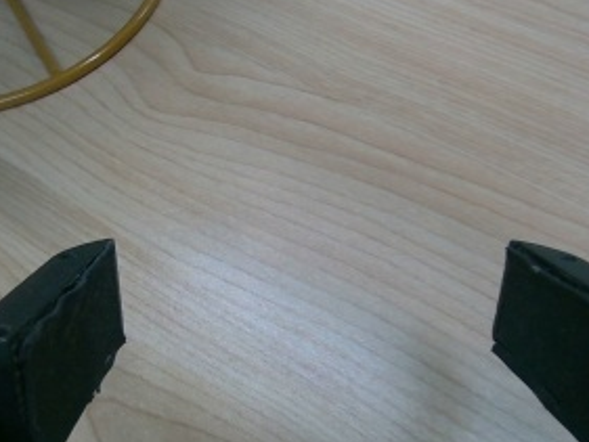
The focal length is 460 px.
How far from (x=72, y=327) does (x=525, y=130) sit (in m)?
0.156

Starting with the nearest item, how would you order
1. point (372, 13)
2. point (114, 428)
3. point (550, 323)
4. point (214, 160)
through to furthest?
point (550, 323) → point (114, 428) → point (214, 160) → point (372, 13)

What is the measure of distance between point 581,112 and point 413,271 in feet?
0.290

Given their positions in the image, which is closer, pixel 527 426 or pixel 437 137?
pixel 527 426

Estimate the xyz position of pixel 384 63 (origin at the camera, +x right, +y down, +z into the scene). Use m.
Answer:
(0.035, -0.061, 0.180)

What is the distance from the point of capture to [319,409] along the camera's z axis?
0.123 meters

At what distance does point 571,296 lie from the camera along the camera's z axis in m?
0.076

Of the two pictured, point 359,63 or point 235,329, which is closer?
point 235,329

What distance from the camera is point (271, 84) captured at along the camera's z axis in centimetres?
17.7

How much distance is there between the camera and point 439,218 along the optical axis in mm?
149

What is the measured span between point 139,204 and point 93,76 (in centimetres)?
6.7

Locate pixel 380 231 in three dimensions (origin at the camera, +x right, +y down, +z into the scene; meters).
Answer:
(0.027, 0.003, 0.147)

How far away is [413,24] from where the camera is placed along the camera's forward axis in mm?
190

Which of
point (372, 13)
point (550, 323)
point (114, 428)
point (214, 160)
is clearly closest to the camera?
point (550, 323)

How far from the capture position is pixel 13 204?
155 millimetres

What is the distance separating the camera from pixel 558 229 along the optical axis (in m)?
0.146

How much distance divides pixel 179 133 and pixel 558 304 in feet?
0.435

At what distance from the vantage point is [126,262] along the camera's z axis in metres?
0.144

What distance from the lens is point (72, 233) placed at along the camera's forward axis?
14.9 cm

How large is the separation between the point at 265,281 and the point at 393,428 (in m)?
0.054

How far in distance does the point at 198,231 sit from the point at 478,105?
0.110 metres

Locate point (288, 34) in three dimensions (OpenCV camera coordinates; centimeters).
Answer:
(-0.3, -7.7, 18.9)

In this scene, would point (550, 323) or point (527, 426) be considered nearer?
point (550, 323)
